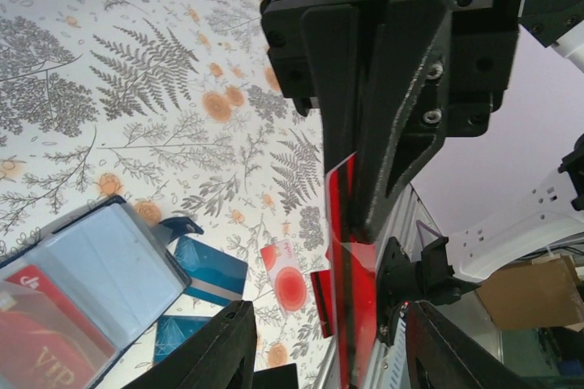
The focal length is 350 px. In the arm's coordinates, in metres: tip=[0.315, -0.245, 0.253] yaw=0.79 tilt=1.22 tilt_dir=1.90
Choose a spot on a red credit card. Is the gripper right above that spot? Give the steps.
Red credit card: pixel (44, 344)
Where the gripper would land: (57, 373)
Gap right in the image ≈ -0.013 m
Gap up in the image ≈ 0.016 m
Image right, in the arm's axes = (cos(yaw), sin(yaw)) = (cos(0.79), sin(0.79)) = (0.704, 0.710)
Image up, in the arm's axes = (-sin(yaw), cos(yaw)) = (-0.710, 0.704)
Move = gap right * image right + gap up * image up = -0.013 * (0.704, 0.710) + 0.016 * (-0.710, 0.704) = (-0.021, 0.002) m
Target = tip + move = (0.315, -0.245) + (-0.021, 0.002) = (0.294, -0.243) m
Length of the move = sqrt((-0.021)^2 + 0.002^2) = 0.021 m
Lined up (within 0.02 m)? 0.021 >= 0.02, so no
